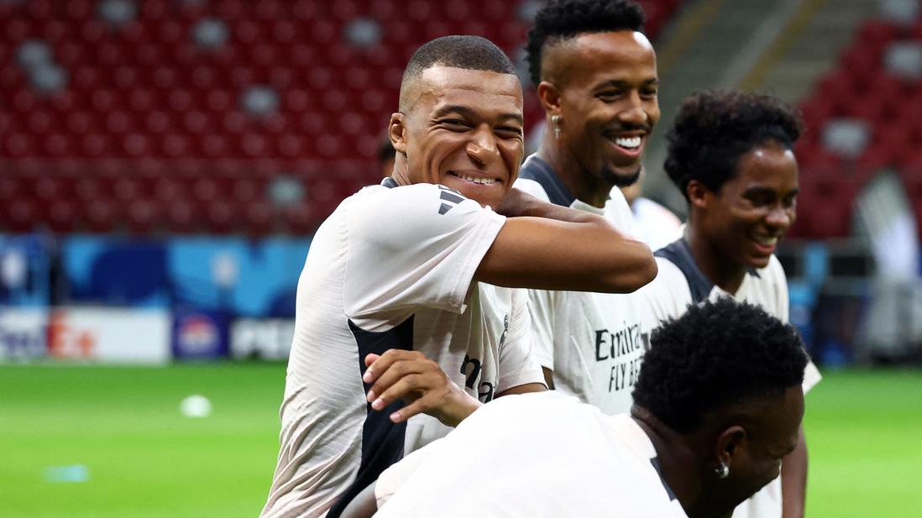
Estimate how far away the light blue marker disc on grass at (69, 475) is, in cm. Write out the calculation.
Edges: (43, 473), (89, 473)
Actual size ~ 33.2 cm
Size in pixels = 89 - 43 = 46 px
Focal length ~ 3070 px
Depth = focal length * actual size / size in pixels = 3070 * 33.2 / 46 = 2215.7 cm
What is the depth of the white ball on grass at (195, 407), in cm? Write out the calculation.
Edges: (179, 406), (212, 406)
Actual size ~ 32.6 cm
Size in pixels = 212 - 179 = 33 px
Depth = focal length * actual size / size in pixels = 3070 * 32.6 / 33 = 3032.8 cm
